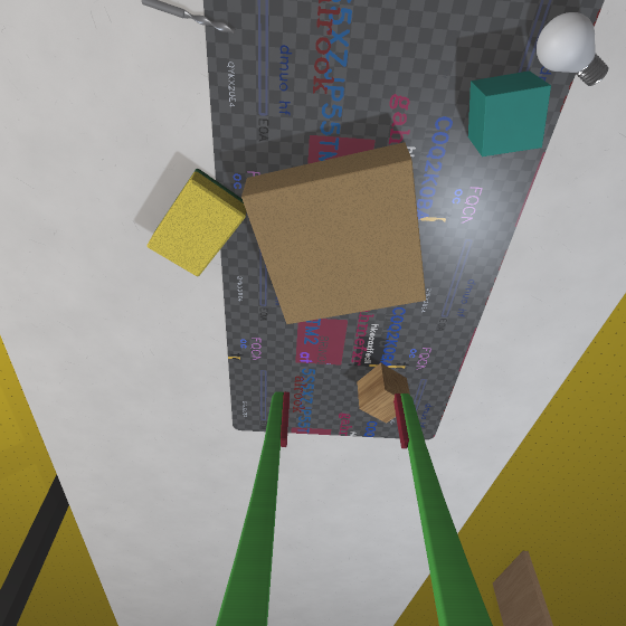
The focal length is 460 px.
the cube at x=380, y=391 z-depth: 21 in
pixel x=17, y=15 separation from fingertips: 15 in
lateral move to align with the bulb: right: 7 in
the sponge at x=198, y=224 left-right relation to gripper: left
